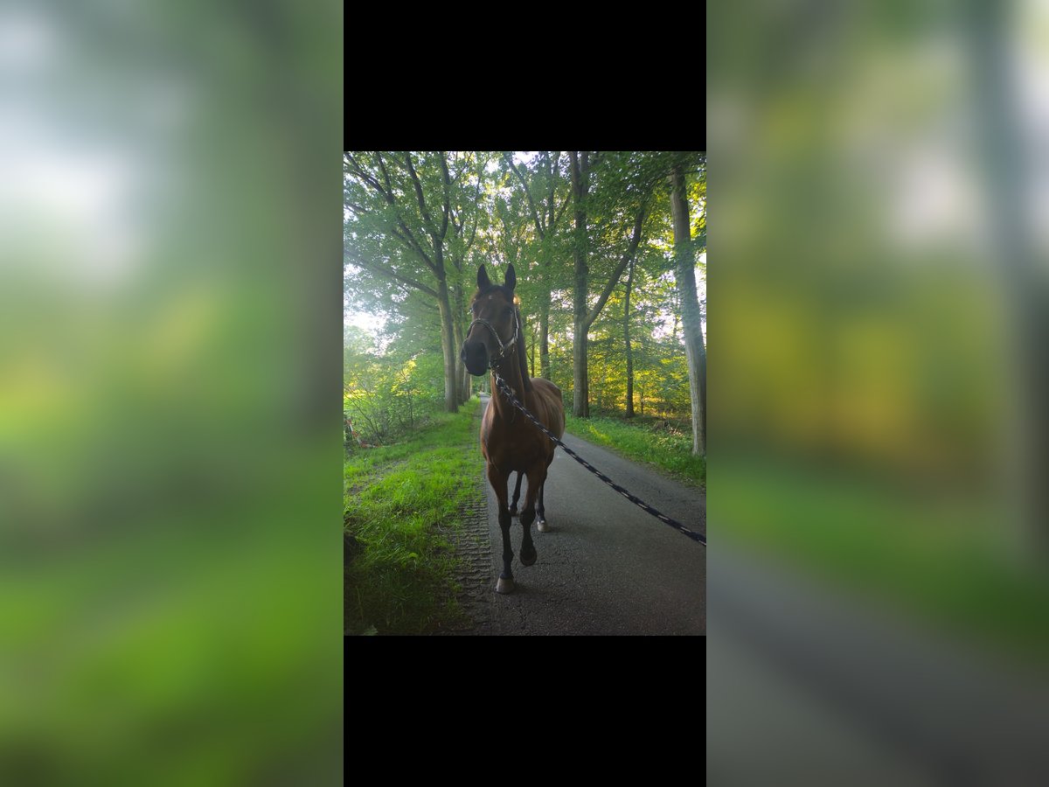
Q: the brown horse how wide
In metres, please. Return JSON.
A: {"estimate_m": 0.56}
